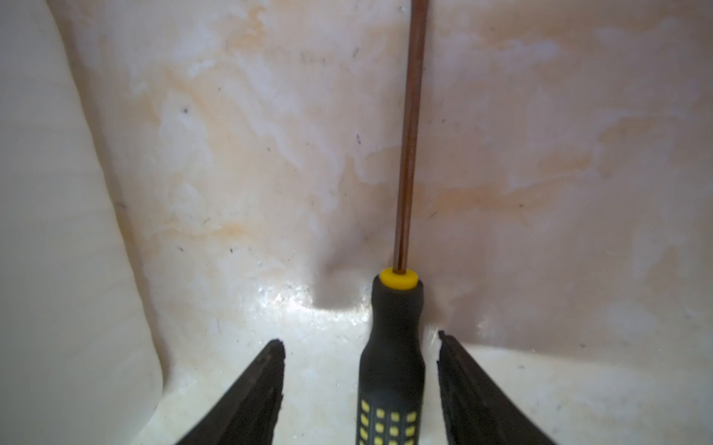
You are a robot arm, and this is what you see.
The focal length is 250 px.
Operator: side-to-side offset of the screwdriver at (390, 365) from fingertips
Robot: right by 0.7 cm
